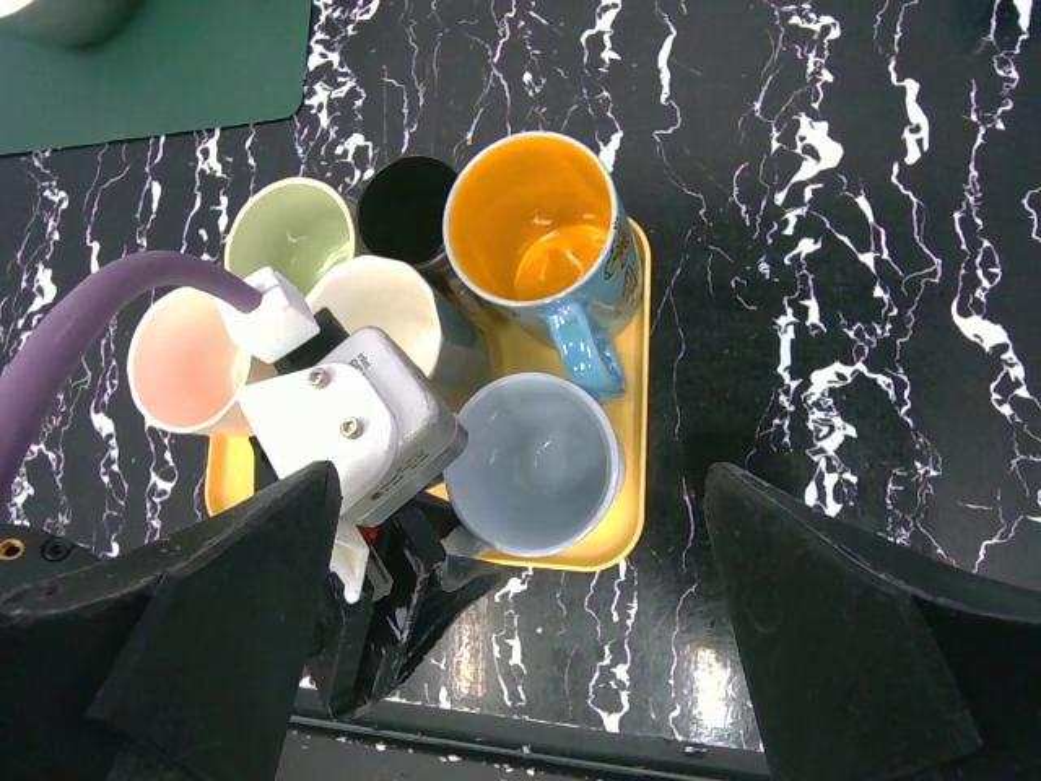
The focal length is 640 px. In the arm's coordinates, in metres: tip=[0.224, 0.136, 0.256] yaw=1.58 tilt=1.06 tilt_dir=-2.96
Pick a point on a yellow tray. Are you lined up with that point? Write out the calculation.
Yellow tray: pixel (635, 407)
Spot straight below the gripper: (644, 493)
Gap right in the image ≈ -0.005 m
Gap up in the image ≈ 0.052 m
Image right, in the arm's axes = (cos(yaw), sin(yaw)) = (cos(1.58), sin(1.58)) = (-0.009, 1.000)
Image up, in the arm's axes = (-sin(yaw), cos(yaw)) = (-1.000, -0.009)
Move = gap right × image right + gap up × image up = -0.005 × (-0.009, 1.000) + 0.052 × (-1.000, -0.009) = (-0.052, -0.005) m
Target = tip + move = (0.224, 0.136) + (-0.052, -0.005) = (0.172, 0.131) m
Distance to move = √((-0.052)² + (-0.005)²) = 0.052 m
Lined up (within 0.02 m)? 0.052 ≥ 0.02, so no
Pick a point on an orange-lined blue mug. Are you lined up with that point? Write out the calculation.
Orange-lined blue mug: pixel (534, 220)
Spot straight below the gripper: (644, 493)
Gap right in the image ≈ -0.053 m
Gap up in the image ≈ 0.158 m
Image right, in the arm's axes = (cos(yaw), sin(yaw)) = (cos(1.58), sin(1.58)) = (-0.009, 1.000)
Image up, in the arm's axes = (-sin(yaw), cos(yaw)) = (-1.000, -0.009)
Move = gap right × image right + gap up × image up = -0.053 × (-0.009, 1.000) + 0.158 × (-1.000, -0.009) = (-0.158, -0.054) m
Target = tip + move = (0.224, 0.136) + (-0.158, -0.054) = (0.066, 0.082) m
Distance to move = √((-0.158)² + (-0.054)²) = 0.167 m
Lined up (within 0.02 m)? 0.167 ≥ 0.02, so no
